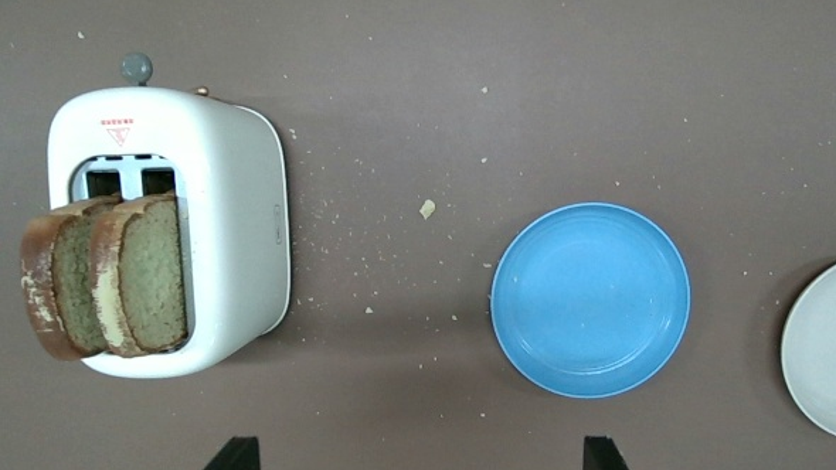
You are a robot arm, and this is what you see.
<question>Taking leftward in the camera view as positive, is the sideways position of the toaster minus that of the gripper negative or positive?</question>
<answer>positive</answer>
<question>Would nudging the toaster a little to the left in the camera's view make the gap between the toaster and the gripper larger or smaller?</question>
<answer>larger</answer>
